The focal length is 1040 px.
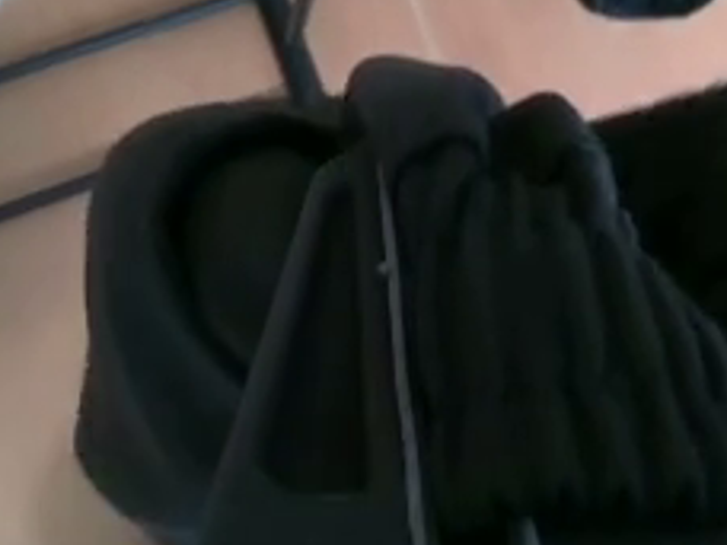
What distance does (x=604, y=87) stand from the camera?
56.02 inches

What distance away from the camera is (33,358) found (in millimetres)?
1276

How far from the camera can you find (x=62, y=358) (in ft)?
4.189

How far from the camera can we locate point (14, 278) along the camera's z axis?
128.2 centimetres

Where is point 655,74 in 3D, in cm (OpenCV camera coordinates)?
(39.6, -27.2, 143.6)

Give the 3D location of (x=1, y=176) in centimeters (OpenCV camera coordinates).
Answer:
(-45.0, -12.0, 129.5)

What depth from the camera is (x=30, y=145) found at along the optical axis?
130.4cm

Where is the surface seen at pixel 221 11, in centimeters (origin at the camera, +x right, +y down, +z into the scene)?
(-18.5, -34.2, 135.4)

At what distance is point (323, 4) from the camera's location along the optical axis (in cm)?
137.8

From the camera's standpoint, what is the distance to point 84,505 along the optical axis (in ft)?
4.140

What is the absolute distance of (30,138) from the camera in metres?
1.305

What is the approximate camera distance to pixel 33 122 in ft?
4.289
